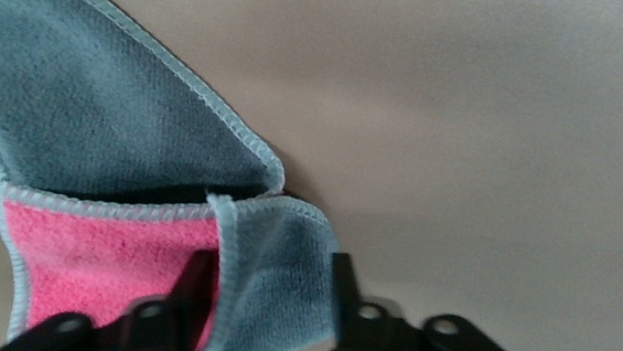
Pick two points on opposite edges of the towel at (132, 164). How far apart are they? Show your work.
True span ≈ 10.9 cm
Endpoints: (13, 303), (203, 83)
Span in pixels = sqrt((203 - 13)^2 + (303 - 83)^2) = 291 px
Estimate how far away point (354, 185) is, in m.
0.177
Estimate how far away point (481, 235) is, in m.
0.186
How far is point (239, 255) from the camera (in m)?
0.134
